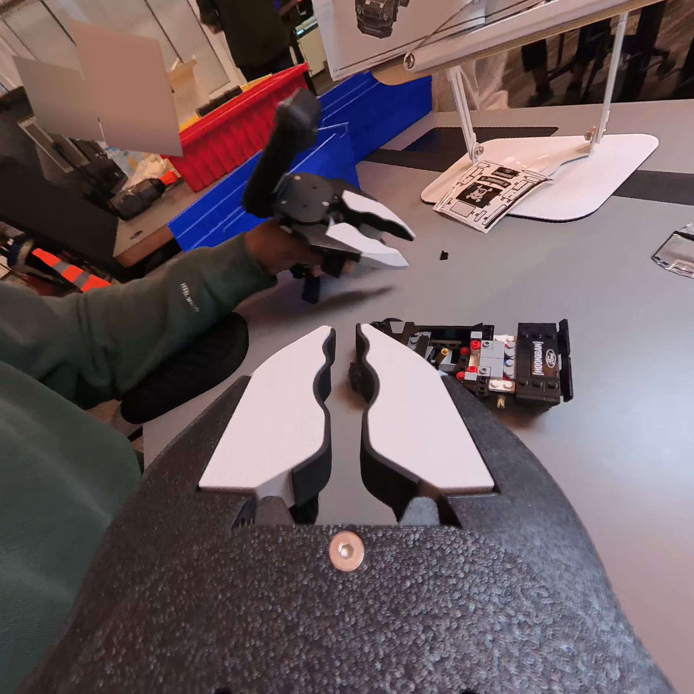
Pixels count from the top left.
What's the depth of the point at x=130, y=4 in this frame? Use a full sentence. Looking through the camera, the point at x=130, y=4 is about 170.8 in away.
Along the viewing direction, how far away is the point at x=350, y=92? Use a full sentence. By my estimate, the point at x=350, y=92 is 28.2 in from the camera.
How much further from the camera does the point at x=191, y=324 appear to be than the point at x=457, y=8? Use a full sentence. The point at x=191, y=324 is farther from the camera than the point at x=457, y=8 by 4.0 in.
